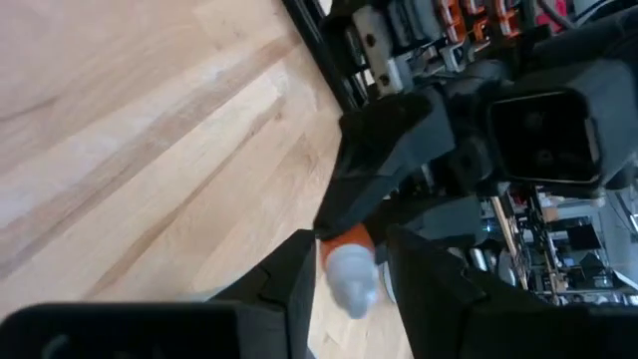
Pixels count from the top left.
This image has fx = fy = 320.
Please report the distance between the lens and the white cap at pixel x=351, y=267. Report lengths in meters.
Around 0.109 m.
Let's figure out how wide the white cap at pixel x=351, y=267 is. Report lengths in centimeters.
Roughly 1.7 cm.
